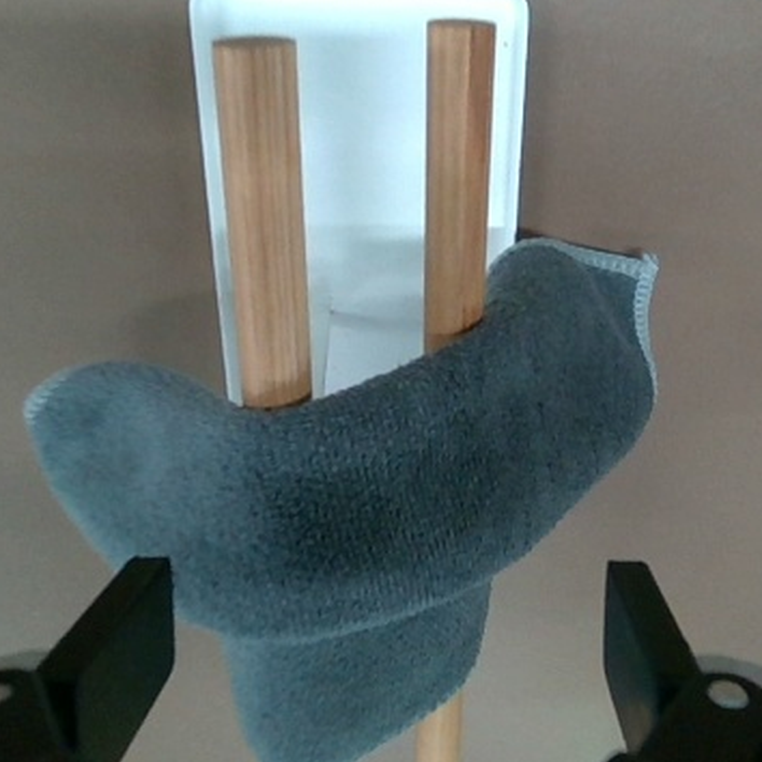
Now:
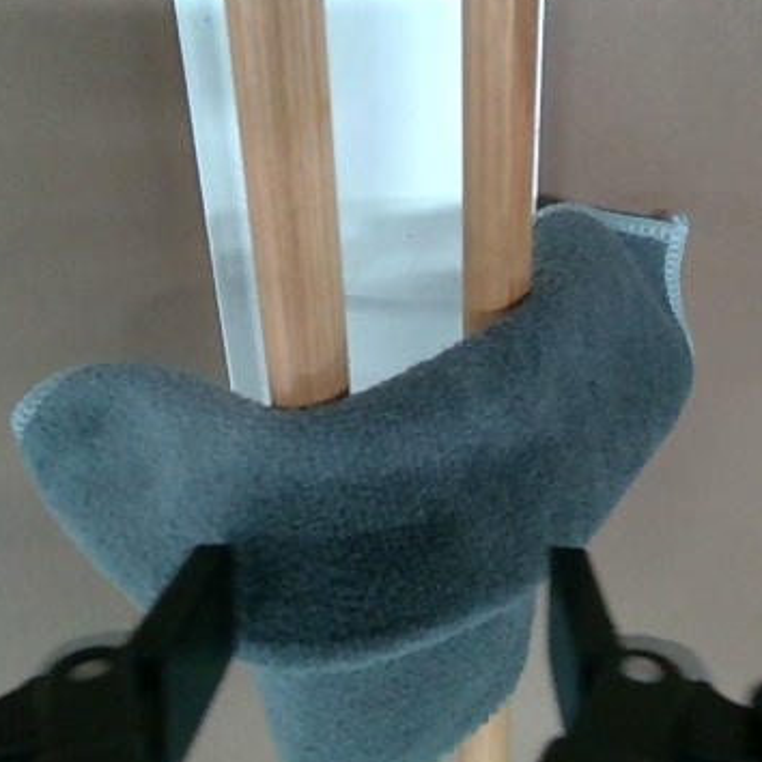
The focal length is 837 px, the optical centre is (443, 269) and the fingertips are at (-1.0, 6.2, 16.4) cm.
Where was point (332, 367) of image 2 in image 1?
[295, 375]
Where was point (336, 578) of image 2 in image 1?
[289, 560]
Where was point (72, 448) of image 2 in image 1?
[74, 435]
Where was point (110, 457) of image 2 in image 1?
[107, 445]
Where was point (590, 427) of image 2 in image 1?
[536, 443]
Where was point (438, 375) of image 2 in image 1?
[388, 388]
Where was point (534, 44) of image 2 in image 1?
[489, 103]
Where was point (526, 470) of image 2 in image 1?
[468, 477]
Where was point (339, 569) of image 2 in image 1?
[292, 552]
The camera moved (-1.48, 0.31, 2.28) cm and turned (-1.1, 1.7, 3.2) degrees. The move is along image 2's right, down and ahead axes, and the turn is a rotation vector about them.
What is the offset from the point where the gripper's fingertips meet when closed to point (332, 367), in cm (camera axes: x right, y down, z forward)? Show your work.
In image 1: (295, 375)
Lens distortion: small
Corrected for the turn = (295, 375) rotated by (1.1, -1.7, -3.2) degrees = (275, 368)
Disparity in x = 275 - 332 = -57 px
Pixels from centre = 275 - 443 = -168 px
Depth = (focal length × move right - pixels from centre × move ahead) / disparity = (837 × (-1.48) - (-168) × 2.28) / (-57) = (-1238.76 - (-383.04)) / (-57) = -855.72 / (-57) = 15.0 cm
Right of the camera = (x - centre x) × depth / focal length = (332 - 443) × 15.0 / 837 = -2.0 cm
Down from the camera = (y - centre y) × depth / focal length = (367 - 269) × 15.0 / 837 = 1.8 cm
From the fingertips = (right, down, depth) - fingertips = (-2.0, 1.8, 15.0) - (-1.0, 6.2, 16.4) = (-1.0, -4.4, -1.4) cm
If I closed now, would that point be between the fingertips? no
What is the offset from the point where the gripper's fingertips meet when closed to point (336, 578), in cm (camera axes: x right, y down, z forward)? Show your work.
In image 1: (289, 560)
Lens distortion: small
Corrected for the turn = (289, 560) rotated by (1.1, -1.7, -3.2) degrees = (280, 552)
Disparity in x = 280 - 336 = -56 px
Pixels from centre = 280 - 443 = -163 px
Depth = (focal length × move right - pixels from centre × move ahead) / disparity = (837 × (-1.48) - (-163) × 2.28) / (-56) = (-1238.76 - (-371.64)) / (-56) = -867.12 / (-56) = 15.5 cm
Right of the camera = (x - centre x) × depth / focal length = (336 - 443) × 15.5 / 837 = -2.0 cm
Down from the camera = (y - centre y) × depth / focal length = (578 - 269) × 15.5 / 837 = 5.7 cm
From the fingertips = (right, down, depth) - fingertips = (-2.0, 5.7, 15.5) - (-1.0, 6.2, 16.4) = (-1.0, -0.5, -0.9) cm
If I closed now, would that point be between the fingertips? yes
